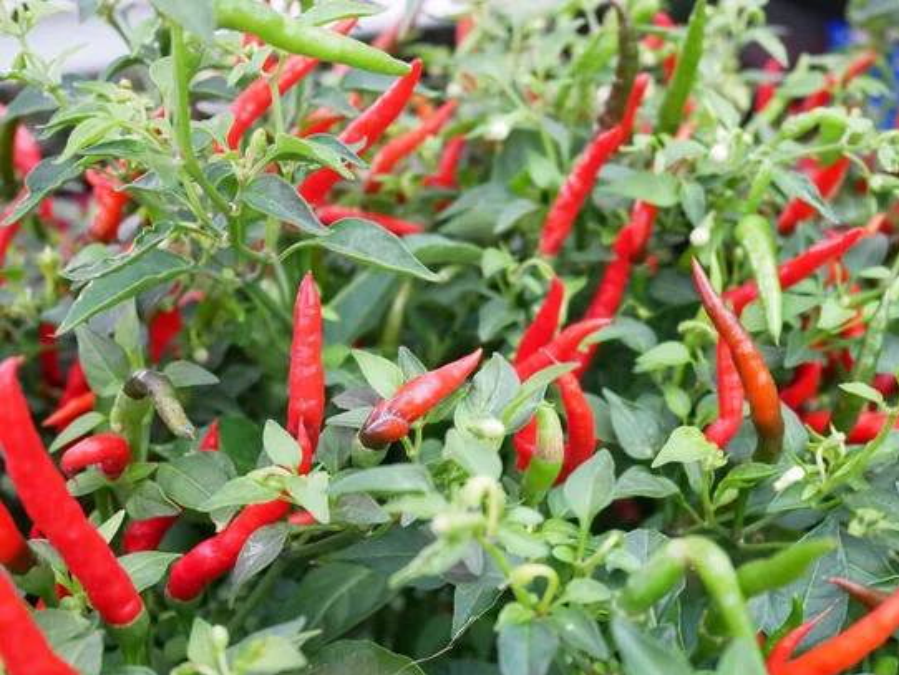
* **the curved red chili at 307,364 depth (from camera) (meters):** 0.409
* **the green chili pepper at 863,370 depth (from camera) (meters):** 0.460
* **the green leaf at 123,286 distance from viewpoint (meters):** 0.410
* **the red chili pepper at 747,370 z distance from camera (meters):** 0.422
